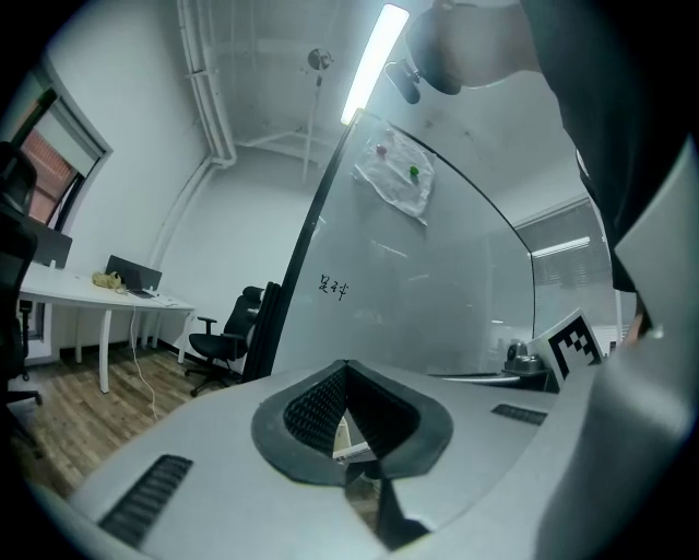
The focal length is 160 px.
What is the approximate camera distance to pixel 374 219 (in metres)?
0.31

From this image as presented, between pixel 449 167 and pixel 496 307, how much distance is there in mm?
503

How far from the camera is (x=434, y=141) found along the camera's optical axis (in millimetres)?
1381

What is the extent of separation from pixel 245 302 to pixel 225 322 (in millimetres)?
388

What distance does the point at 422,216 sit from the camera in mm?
359

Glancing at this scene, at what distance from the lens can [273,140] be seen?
197.6cm

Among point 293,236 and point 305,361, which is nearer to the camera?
point 305,361

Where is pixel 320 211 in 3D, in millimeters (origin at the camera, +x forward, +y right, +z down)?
(281, -49, -123)

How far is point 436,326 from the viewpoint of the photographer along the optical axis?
333mm

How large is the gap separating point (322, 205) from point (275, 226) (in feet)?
6.76

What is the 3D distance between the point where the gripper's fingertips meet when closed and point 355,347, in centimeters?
17.0

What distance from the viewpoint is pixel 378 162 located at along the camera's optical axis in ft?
1.13

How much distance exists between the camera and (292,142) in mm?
2035

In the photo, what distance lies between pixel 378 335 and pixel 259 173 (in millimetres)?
2796

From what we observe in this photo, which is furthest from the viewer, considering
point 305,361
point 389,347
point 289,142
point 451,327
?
point 289,142

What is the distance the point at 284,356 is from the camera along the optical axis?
23.0cm

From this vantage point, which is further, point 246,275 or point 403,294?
point 246,275

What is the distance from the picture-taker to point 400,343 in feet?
0.98

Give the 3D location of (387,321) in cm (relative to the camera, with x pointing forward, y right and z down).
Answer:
(29.4, 7.2, 7.6)

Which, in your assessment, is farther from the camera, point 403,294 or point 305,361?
point 403,294

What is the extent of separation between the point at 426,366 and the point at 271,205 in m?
2.45

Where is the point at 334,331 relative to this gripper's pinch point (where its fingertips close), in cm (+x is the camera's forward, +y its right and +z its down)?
(15.1, -3.0, 3.2)

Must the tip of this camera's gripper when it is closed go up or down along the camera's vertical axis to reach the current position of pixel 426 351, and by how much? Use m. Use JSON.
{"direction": "down", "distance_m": 0.100}

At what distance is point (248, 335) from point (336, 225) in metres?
1.78

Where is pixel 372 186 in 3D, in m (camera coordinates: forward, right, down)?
(0.326, 0.054, -0.202)

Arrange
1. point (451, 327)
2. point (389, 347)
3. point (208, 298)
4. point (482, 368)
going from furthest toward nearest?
point (208, 298), point (482, 368), point (451, 327), point (389, 347)

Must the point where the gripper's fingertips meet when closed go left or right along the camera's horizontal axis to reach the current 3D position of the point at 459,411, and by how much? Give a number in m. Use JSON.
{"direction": "right", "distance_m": 0.033}
